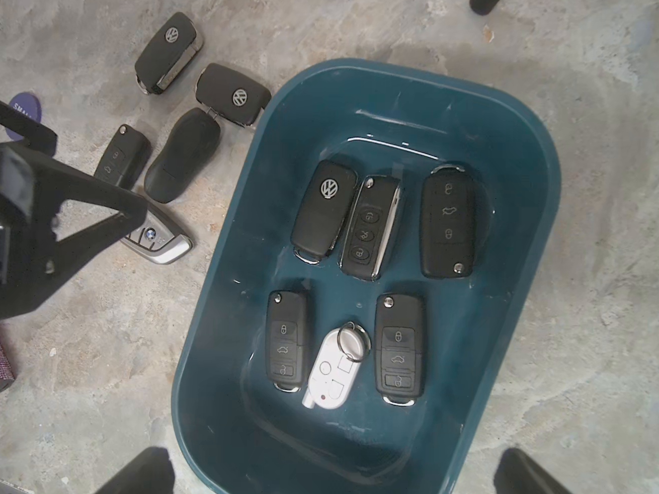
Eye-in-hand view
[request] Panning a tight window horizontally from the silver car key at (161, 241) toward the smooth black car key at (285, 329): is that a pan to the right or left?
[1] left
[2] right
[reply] 2
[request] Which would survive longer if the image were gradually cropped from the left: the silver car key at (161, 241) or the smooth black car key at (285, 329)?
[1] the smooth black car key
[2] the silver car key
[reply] 1
